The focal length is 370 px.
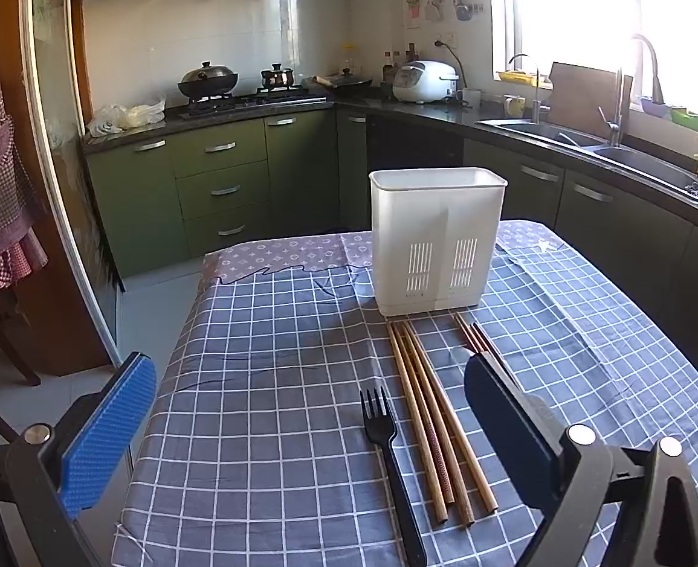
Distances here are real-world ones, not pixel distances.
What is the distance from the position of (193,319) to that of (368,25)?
2.30 m

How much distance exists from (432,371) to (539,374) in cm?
11.8

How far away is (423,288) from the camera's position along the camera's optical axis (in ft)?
1.37

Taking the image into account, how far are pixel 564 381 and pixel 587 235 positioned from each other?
2.356 feet

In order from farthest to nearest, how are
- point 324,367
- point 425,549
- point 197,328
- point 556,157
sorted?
point 556,157, point 197,328, point 324,367, point 425,549

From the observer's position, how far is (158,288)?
1733 mm

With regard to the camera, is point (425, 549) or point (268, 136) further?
point (268, 136)

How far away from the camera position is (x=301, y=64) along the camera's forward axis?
6.793 feet

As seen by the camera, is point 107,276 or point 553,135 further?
point 107,276

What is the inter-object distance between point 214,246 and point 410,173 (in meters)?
1.64

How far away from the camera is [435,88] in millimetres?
1558

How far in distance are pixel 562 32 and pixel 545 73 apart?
228mm

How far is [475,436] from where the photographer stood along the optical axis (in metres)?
0.29

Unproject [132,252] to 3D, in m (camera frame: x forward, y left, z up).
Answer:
(1.619, 1.072, 0.139)

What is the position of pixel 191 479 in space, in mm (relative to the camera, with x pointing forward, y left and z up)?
(254, 123, -163)

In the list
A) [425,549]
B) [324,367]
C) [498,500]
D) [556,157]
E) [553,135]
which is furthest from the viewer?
[553,135]

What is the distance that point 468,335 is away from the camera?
40.1 centimetres

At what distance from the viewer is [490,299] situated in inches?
18.04

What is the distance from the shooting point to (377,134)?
1.56 metres

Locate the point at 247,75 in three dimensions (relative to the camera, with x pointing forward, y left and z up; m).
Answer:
(1.938, 0.595, 1.261)

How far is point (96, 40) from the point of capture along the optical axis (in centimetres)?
136.3

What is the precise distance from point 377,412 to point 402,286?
0.489ft
